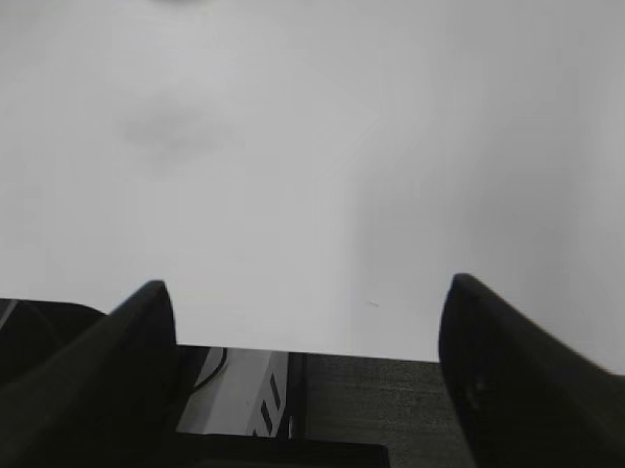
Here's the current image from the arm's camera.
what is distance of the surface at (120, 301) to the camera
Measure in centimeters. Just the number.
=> 32.3
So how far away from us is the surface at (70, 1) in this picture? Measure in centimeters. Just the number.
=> 27.1
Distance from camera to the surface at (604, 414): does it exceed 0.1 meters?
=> nope
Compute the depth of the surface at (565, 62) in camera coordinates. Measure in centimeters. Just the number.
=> 26.4
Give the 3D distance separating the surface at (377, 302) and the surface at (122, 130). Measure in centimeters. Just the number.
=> 17.9
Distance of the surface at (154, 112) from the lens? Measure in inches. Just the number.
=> 11.3
